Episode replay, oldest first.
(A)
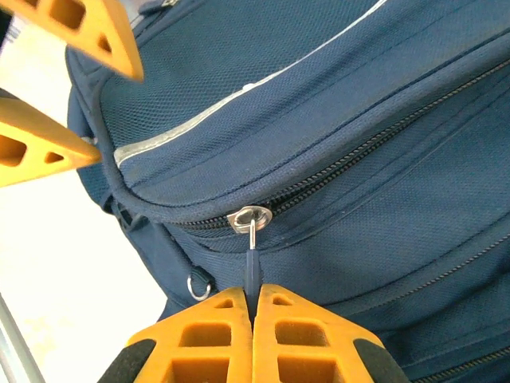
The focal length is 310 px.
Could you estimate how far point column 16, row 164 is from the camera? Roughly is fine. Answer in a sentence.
The estimated depth of point column 16, row 164 from the camera is 12 cm.
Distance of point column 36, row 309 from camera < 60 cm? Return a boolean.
True
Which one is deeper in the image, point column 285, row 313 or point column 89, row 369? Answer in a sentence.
For point column 89, row 369 versus point column 285, row 313, the deeper object is point column 89, row 369.
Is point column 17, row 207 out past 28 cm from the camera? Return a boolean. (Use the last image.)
True
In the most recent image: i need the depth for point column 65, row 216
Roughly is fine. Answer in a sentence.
Looking through the camera, point column 65, row 216 is about 32 cm away.
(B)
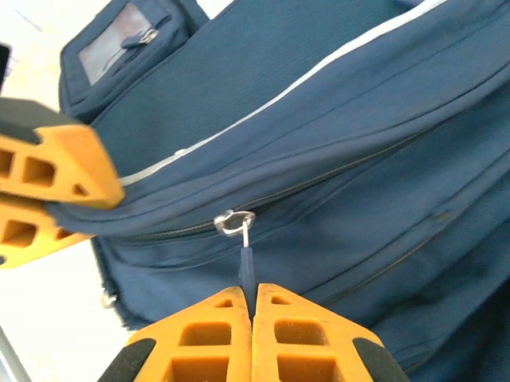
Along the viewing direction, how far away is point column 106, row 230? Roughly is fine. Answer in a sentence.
The depth at point column 106, row 230 is 12 cm.
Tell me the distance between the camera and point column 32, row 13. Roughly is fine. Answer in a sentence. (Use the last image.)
Point column 32, row 13 lies at roughly 57 cm from the camera.
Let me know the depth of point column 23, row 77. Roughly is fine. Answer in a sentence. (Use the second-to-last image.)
The depth of point column 23, row 77 is 46 cm.
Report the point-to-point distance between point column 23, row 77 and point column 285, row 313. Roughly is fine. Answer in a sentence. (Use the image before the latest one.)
The distance from point column 23, row 77 to point column 285, row 313 is 56 cm.
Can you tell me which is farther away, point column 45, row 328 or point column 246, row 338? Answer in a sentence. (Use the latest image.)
Of point column 45, row 328 and point column 246, row 338, the one farther from the camera is point column 45, row 328.
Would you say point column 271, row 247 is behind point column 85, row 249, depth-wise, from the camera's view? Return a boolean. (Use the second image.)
False
